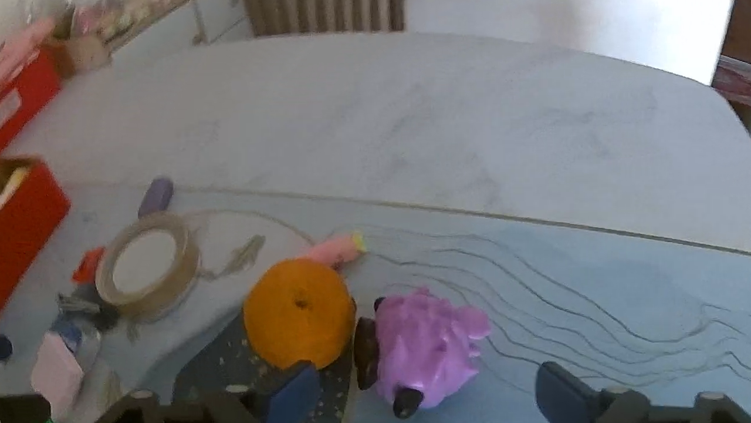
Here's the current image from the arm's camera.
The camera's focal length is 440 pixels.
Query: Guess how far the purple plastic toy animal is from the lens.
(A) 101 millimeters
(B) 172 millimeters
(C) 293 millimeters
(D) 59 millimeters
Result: B
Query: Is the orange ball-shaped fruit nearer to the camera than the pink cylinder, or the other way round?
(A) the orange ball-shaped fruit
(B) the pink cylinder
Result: A
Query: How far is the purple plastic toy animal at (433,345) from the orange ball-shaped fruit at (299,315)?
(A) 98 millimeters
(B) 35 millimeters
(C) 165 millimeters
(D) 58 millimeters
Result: D
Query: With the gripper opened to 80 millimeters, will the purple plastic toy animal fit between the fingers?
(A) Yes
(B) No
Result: A
